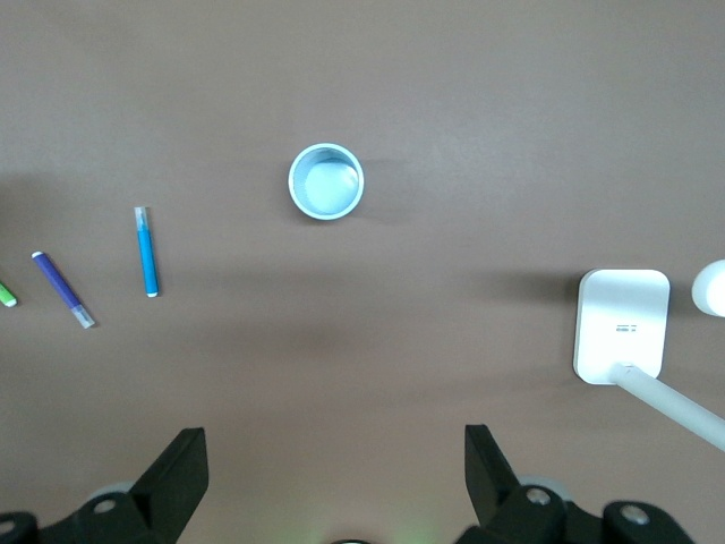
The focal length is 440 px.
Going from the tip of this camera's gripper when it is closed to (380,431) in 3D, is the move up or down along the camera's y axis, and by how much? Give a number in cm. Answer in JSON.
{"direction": "down", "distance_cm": 18.3}

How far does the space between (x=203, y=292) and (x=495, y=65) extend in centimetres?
52.1

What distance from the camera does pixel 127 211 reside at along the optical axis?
2.081 feet

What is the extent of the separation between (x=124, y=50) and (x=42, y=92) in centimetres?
13.3

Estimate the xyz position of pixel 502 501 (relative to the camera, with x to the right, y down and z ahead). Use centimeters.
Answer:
(3.5, 5.8, 11.1)

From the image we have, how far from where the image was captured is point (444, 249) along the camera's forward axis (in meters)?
0.63

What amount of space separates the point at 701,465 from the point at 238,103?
2.857 ft

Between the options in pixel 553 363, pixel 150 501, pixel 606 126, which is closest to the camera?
pixel 150 501

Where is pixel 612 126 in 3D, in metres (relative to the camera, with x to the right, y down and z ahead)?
(0.335, -0.200, 0.589)

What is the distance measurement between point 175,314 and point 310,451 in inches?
11.74

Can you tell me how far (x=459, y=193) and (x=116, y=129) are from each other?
0.49m

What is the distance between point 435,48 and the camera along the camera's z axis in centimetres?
58.1

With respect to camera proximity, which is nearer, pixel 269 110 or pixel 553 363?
pixel 269 110

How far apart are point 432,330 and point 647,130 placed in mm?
401

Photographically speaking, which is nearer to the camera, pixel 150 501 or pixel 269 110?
pixel 150 501

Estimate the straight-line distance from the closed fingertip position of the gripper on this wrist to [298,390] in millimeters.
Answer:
528

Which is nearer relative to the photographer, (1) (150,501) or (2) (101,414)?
(1) (150,501)

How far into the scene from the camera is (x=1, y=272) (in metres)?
0.66

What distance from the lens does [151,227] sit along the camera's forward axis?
637mm

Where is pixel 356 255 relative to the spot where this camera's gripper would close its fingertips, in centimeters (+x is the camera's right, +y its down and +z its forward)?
(-0.2, -8.6, 46.9)

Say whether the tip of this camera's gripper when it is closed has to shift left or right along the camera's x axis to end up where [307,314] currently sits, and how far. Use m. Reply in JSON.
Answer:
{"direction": "left", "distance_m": 0.074}

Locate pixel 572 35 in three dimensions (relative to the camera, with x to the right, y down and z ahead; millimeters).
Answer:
(273, -314, 572)

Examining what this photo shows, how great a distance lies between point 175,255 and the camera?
0.64 metres

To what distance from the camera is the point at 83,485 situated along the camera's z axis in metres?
0.71

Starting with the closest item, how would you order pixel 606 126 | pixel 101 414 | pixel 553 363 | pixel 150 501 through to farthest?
1. pixel 150 501
2. pixel 606 126
3. pixel 553 363
4. pixel 101 414

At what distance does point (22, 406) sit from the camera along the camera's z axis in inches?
27.32

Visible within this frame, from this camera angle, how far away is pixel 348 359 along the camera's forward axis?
2.163ft
